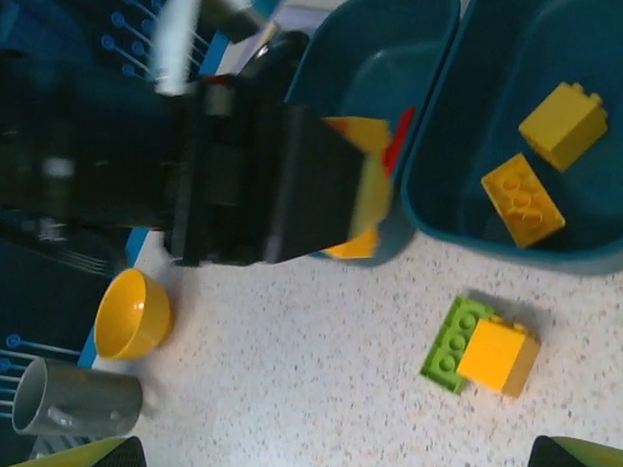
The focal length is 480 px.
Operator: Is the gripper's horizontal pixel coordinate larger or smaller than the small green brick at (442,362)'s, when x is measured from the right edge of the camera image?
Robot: Larger
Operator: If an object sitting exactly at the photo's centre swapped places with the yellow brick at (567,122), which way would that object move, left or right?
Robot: Right
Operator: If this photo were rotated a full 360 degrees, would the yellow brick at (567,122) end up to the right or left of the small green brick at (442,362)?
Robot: Right
